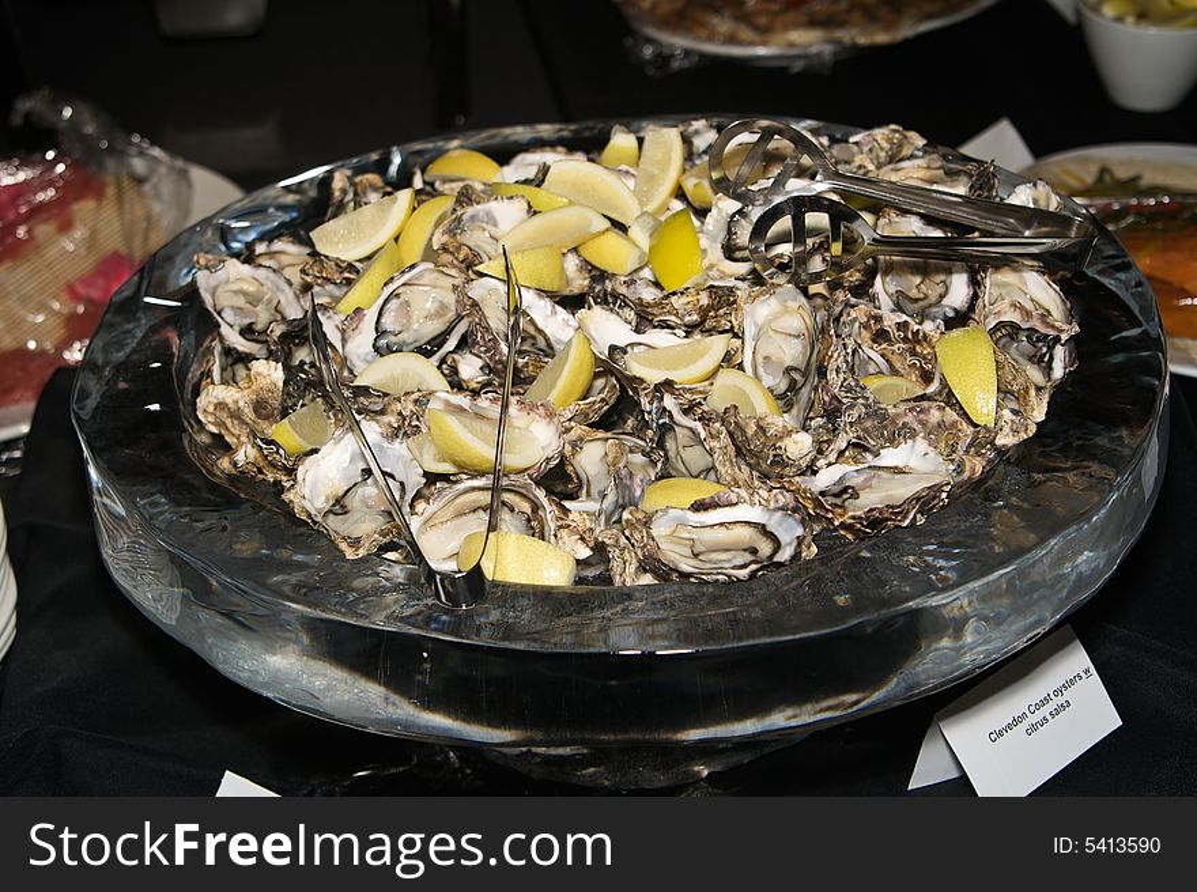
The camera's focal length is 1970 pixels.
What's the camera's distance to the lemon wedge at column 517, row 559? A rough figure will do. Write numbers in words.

nine hundred fifty-three millimetres

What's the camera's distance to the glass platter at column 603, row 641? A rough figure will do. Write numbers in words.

nine hundred eleven millimetres

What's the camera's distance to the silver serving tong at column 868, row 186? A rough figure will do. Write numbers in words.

one thousand eighty-six millimetres

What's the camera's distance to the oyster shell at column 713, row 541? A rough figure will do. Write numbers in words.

nine hundred fifty-three millimetres

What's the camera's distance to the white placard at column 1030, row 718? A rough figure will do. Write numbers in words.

one thousand one hundred forty-eight millimetres

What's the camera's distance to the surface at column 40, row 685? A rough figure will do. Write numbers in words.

one thousand two hundred ten millimetres

